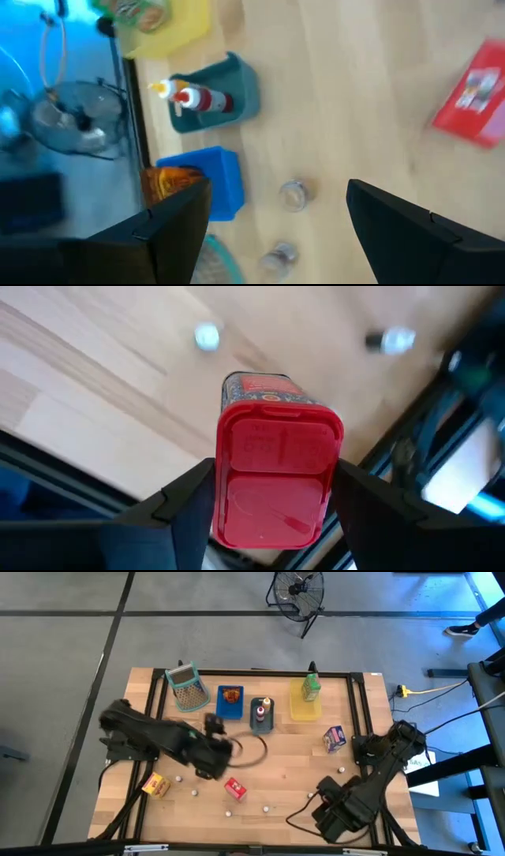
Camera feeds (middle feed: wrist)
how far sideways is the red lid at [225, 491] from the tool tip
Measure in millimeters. 21 millimeters to the left
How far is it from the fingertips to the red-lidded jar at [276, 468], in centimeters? 1.2 centimeters
